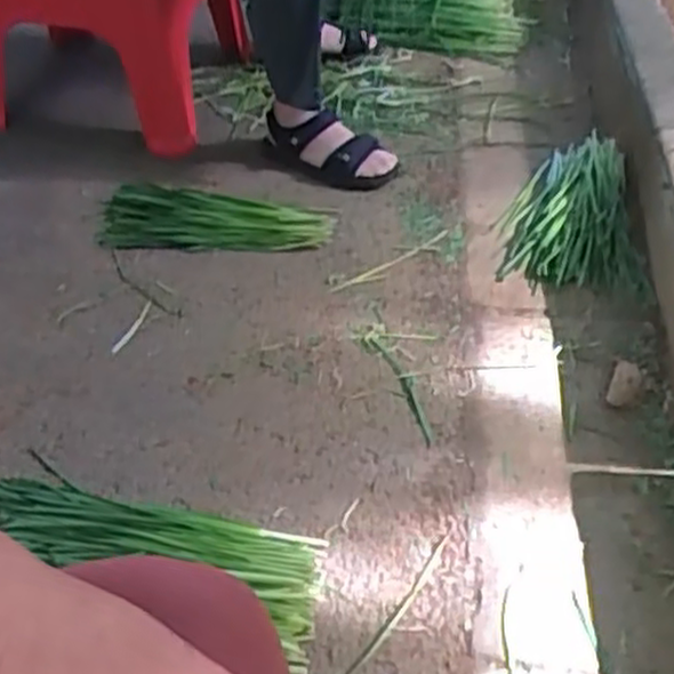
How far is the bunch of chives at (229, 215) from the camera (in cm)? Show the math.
Endpoints: (103, 216), (335, 221)
True size ~ 35.7 cm
Size in the image = sqrt((335 - 103)**2 + (221 - 216)**2) = 232 px
Focal length ~ 870 px
Distance from the camera = focal length * true size / size in the image = 870 * 35.7 / 232 = 133.9 cm
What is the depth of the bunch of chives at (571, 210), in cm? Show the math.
Endpoints: (593, 129), (593, 287)
True size ~ 23.3 cm
Size in the image = 287 - 129 = 158 px
Distance from the camera = focal length * true size / size in the image = 870 * 23.3 / 158 = 128.3 cm
